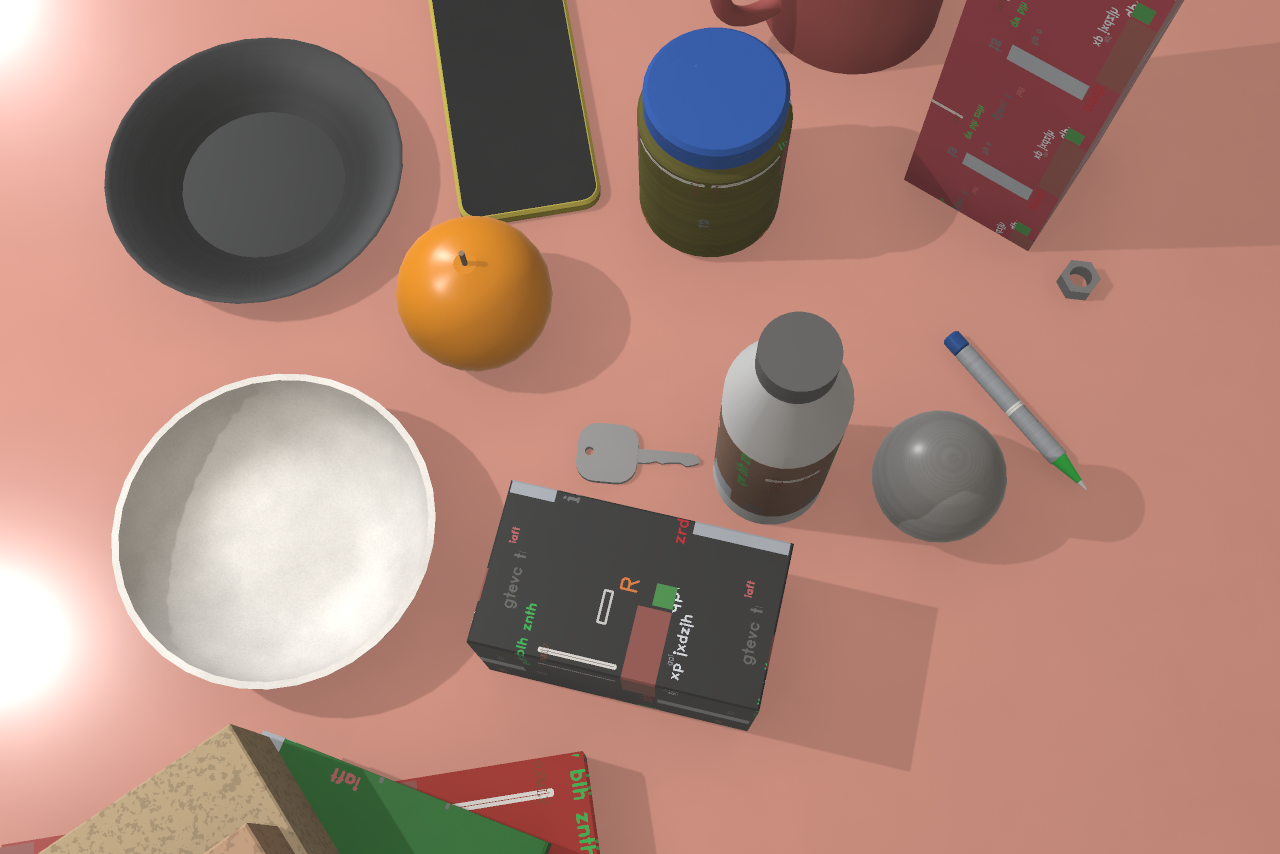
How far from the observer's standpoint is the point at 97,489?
615 mm

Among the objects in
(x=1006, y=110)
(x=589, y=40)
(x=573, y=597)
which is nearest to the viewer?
(x=573, y=597)

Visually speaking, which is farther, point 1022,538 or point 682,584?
point 1022,538

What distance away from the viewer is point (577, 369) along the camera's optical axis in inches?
24.80

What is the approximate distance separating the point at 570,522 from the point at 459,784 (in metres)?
0.12

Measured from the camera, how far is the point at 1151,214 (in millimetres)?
650

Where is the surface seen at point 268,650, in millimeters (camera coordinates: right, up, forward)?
(-159, -96, 580)

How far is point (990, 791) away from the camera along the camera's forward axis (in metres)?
0.57

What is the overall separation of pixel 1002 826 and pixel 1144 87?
366 mm

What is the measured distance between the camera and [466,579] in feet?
1.97

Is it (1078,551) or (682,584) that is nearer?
(682,584)

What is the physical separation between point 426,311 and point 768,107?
0.17 metres

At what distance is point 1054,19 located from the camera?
0.50 metres

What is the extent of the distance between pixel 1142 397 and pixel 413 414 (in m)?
0.34

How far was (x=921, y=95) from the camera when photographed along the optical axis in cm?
67.2

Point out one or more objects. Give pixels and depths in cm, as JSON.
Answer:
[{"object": "key", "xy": [619, 454], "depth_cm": 61.3}, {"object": "pen", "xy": [1011, 405], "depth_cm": 61.2}]

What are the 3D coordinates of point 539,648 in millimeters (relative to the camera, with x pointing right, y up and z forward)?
(-38, -84, 514)

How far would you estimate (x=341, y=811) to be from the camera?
52.2cm
